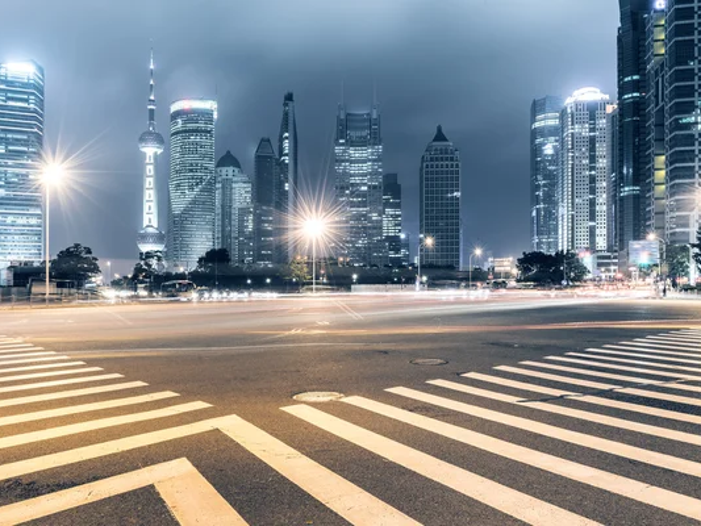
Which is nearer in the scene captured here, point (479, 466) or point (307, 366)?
point (479, 466)

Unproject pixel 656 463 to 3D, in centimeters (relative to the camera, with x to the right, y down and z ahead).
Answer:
(328, 215, 576)

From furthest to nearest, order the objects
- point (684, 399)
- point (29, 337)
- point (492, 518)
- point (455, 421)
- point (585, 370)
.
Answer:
point (29, 337)
point (585, 370)
point (684, 399)
point (455, 421)
point (492, 518)

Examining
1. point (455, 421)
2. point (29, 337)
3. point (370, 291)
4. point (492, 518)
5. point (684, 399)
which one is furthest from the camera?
point (370, 291)

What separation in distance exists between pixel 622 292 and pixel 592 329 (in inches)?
2156

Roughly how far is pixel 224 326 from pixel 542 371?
518 inches

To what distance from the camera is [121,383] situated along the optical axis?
996 cm

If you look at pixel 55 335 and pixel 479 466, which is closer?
pixel 479 466

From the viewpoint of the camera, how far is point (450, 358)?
13.0m

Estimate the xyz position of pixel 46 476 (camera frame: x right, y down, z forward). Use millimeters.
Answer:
(-3096, 2180, 5299)

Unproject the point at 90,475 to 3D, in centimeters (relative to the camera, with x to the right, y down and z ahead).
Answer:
(-266, 217, 532)

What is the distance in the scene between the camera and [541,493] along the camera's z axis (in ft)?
16.2

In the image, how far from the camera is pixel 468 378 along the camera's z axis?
10595 millimetres

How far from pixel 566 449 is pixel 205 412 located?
4923 millimetres

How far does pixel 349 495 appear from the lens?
4.88 metres

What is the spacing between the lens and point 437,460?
19.1ft

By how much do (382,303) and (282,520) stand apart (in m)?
33.0

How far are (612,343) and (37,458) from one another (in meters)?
15.1

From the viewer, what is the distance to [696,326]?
69.3 ft

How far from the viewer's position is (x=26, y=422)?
286 inches

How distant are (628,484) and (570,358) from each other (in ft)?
27.7

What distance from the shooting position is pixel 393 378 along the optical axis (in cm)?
1051

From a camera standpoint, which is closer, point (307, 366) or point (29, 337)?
point (307, 366)
